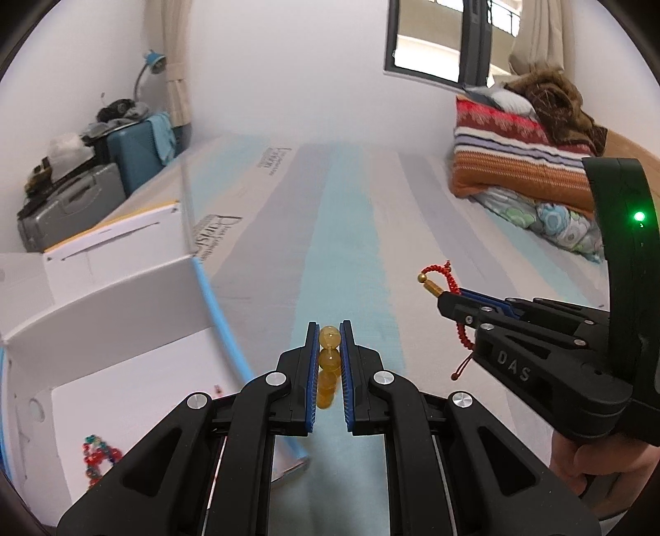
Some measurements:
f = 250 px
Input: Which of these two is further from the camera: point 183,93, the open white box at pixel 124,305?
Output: point 183,93
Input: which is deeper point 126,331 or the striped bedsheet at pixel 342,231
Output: striped bedsheet at pixel 342,231
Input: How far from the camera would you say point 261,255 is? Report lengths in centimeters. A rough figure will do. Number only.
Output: 47
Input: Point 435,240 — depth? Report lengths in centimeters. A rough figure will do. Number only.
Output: 57
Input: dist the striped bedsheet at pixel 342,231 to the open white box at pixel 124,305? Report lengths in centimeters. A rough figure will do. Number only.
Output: 45
